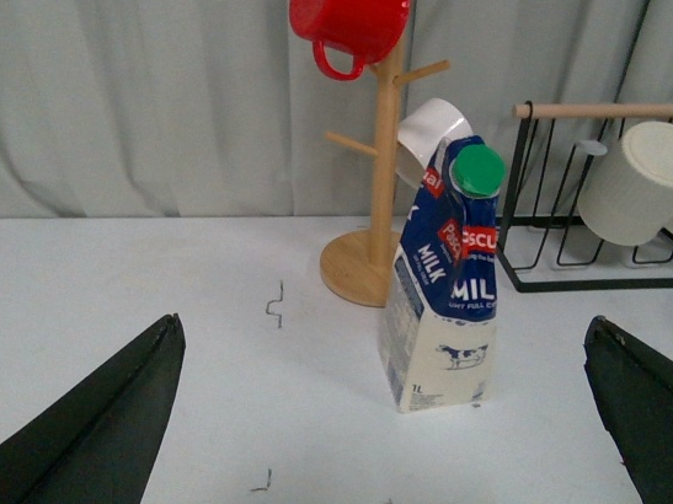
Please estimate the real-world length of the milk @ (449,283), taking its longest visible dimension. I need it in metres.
Approximately 0.237 m.
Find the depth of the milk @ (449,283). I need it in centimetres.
The milk @ (449,283) sits about 30.6 cm away.
